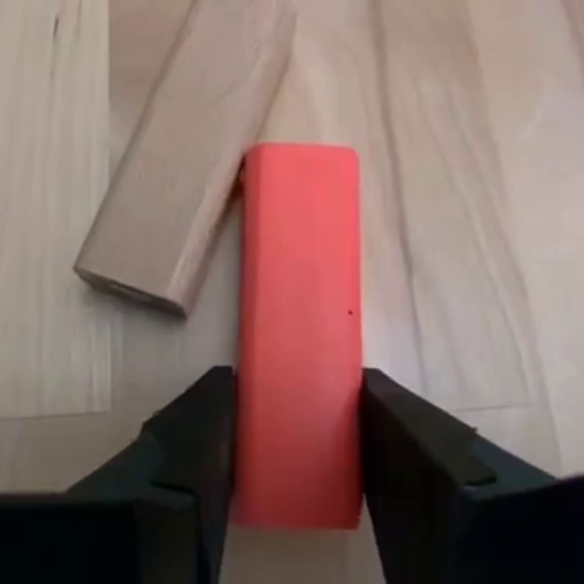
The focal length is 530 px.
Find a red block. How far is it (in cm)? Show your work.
Location: (297, 326)
Endpoints: (296, 529), (301, 143)
Size in pixels = √((301 − 296)² + (529 − 143)²) = 386 px
Physical size ≈ 7.2 cm
Distance from the camera = focal length × physical size / size in pixels = 530 × 7.2 / 386 = 9.9 cm
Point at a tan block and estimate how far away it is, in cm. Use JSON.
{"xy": [190, 154], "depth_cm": 10.2}
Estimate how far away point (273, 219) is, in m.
0.102
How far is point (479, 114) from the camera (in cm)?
11.7
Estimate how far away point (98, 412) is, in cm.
10.7
